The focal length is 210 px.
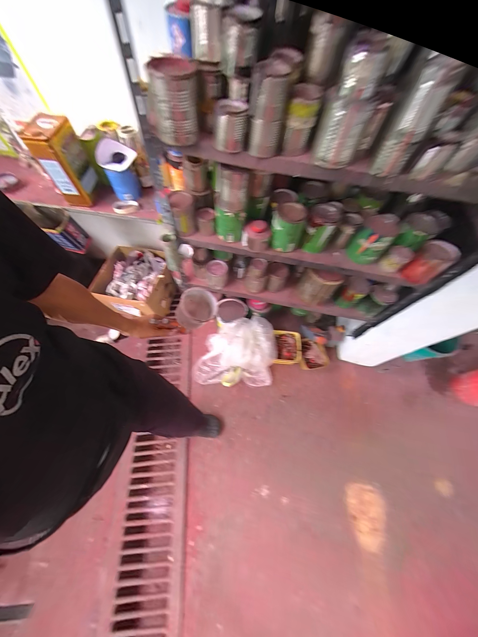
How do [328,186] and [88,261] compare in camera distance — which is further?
[88,261]

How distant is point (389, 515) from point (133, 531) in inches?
47.96

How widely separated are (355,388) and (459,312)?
0.700 m

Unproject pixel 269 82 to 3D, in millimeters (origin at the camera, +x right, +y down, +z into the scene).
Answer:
(59, -447, 393)

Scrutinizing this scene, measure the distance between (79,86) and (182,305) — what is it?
0.943m

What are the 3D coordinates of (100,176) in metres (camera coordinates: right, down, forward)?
(-0.593, -0.609, 0.888)

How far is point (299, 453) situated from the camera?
1096 millimetres

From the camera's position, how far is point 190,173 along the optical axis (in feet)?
2.187

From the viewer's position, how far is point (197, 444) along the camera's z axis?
107.9 centimetres

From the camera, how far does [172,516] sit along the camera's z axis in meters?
0.962

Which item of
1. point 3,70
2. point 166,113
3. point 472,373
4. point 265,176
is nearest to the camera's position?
point 166,113

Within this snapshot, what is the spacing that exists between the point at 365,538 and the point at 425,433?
2.059 ft

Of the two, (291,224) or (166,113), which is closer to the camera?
(166,113)

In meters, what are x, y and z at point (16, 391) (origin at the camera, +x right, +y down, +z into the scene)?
(-0.227, 0.074, 0.212)

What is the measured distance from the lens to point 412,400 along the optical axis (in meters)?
1.236

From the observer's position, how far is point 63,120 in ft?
2.414

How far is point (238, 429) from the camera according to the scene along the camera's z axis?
113.0cm

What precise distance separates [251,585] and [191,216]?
150.4cm

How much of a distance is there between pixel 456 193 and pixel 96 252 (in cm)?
181.8

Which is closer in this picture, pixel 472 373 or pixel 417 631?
pixel 417 631

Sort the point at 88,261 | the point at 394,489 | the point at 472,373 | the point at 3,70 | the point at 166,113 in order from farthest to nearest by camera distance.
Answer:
the point at 88,261 > the point at 472,373 > the point at 394,489 > the point at 3,70 > the point at 166,113

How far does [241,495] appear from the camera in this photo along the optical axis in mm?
1000

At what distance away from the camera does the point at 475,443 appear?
45.37 inches
